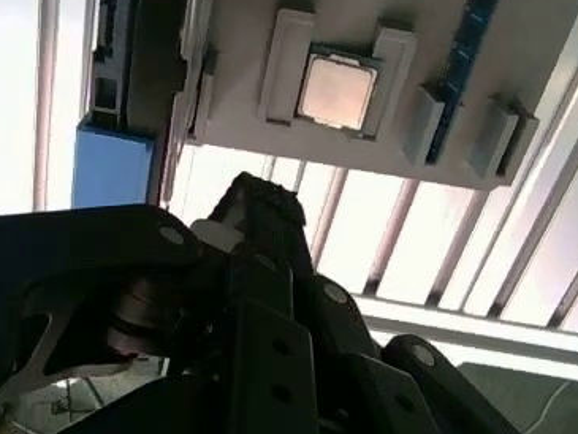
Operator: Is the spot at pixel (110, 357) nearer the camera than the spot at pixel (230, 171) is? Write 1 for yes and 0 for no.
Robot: 1
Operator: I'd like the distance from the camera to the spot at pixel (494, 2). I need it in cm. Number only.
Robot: 27.7
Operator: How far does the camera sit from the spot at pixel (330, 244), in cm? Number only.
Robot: 37.1
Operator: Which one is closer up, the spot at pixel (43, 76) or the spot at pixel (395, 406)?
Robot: spot at pixel (395, 406)
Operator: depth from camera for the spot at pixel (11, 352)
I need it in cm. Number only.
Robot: 7.0
